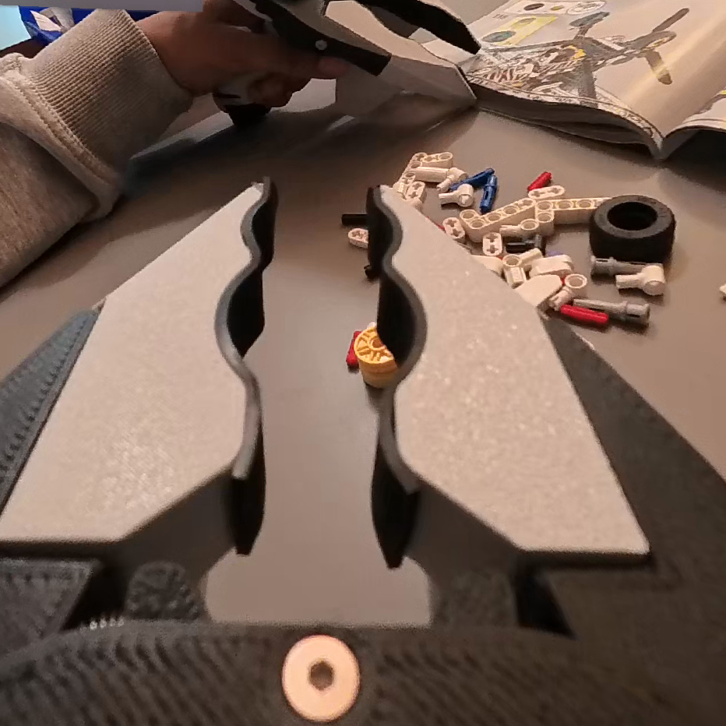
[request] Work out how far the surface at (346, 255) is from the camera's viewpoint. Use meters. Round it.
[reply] Around 0.28 m.
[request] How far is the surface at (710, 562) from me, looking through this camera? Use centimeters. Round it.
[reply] Maybe 7 cm.
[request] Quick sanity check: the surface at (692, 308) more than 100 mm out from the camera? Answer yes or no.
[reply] Yes
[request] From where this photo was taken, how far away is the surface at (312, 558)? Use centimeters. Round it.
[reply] Roughly 20 cm.
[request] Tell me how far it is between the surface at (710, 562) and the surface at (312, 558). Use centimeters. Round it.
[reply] That's roughly 14 cm.
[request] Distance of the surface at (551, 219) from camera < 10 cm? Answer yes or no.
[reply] No
